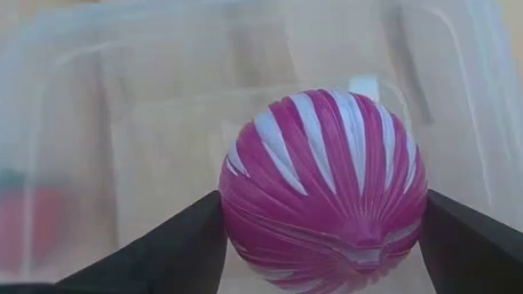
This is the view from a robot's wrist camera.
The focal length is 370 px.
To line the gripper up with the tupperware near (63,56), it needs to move 12.4 cm to the left.
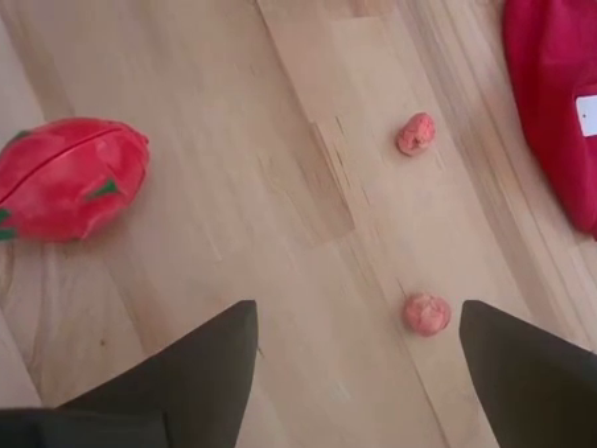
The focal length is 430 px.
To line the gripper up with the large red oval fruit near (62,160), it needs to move 11.3 cm to the left.
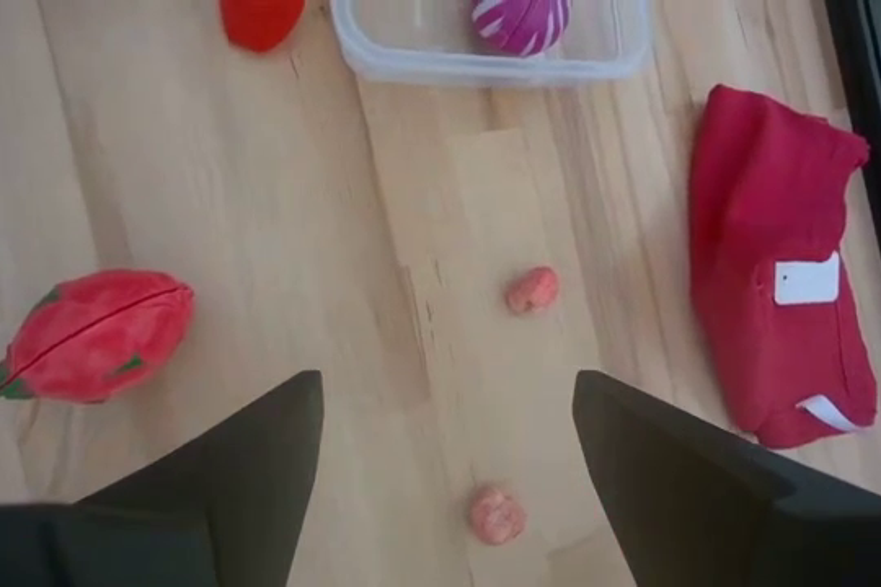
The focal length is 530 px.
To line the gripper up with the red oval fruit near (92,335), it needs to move 12.6 cm to the left.
